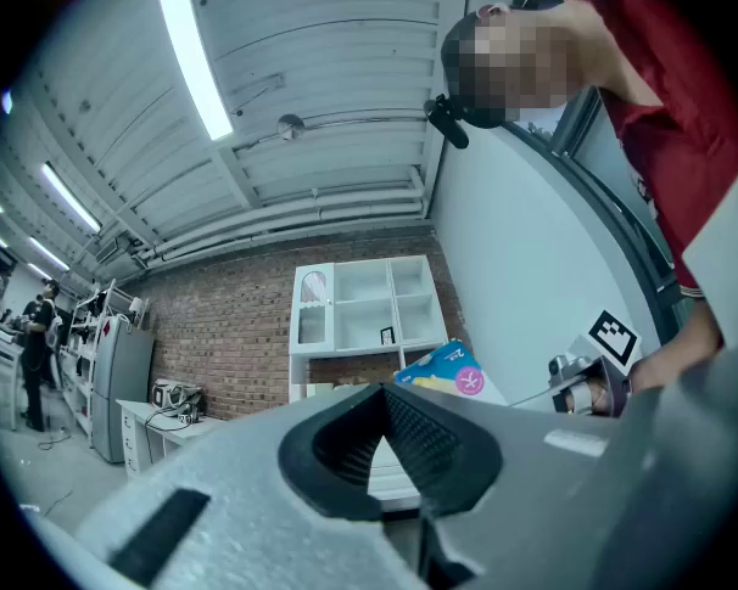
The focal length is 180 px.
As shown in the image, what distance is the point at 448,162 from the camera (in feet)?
4.298

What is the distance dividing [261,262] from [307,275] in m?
0.877

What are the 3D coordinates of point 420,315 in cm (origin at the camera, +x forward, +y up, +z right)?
(137.1, -15.9, 39.7)

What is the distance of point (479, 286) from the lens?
1.203 meters

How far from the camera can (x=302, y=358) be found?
1.229m

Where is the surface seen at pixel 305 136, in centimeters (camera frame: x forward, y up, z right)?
(126.8, 137.9, -56.5)

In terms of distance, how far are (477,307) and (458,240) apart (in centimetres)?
58.2

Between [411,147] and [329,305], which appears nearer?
[329,305]

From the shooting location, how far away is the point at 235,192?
4.655ft

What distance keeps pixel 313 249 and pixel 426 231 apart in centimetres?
121.1

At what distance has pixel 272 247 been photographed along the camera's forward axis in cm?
189.2

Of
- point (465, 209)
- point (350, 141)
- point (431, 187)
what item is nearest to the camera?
point (465, 209)

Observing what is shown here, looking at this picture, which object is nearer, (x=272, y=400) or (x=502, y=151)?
(x=502, y=151)

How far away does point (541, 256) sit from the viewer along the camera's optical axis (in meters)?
0.645

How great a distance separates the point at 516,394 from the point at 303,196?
2490mm

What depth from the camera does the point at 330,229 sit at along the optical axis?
6.205ft

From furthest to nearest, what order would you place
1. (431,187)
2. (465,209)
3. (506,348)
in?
(431,187) → (465,209) → (506,348)

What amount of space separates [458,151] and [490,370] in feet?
5.471

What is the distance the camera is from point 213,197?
158.8cm

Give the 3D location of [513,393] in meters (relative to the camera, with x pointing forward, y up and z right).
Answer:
(0.854, -0.600, 0.868)

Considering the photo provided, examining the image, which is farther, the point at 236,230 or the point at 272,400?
the point at 236,230

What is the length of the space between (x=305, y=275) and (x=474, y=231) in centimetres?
127.8

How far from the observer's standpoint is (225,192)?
5.194 ft
